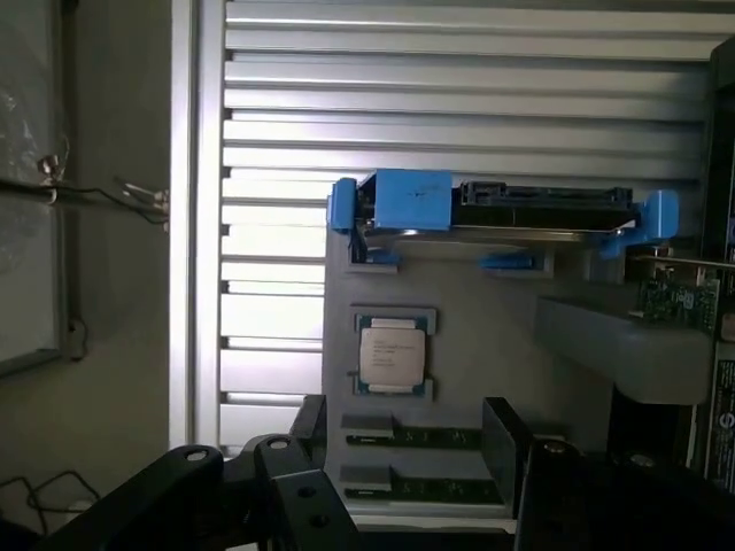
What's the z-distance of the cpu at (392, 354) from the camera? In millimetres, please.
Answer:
roughly 297 mm
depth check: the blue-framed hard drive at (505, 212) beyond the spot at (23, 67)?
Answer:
no
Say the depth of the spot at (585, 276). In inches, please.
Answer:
roughly 12.0 in
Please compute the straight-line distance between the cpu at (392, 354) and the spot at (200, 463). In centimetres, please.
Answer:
roughly 21.4 cm
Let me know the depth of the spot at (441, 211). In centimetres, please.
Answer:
roughly 15.3 cm
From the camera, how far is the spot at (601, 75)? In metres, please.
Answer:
roughly 0.304 m
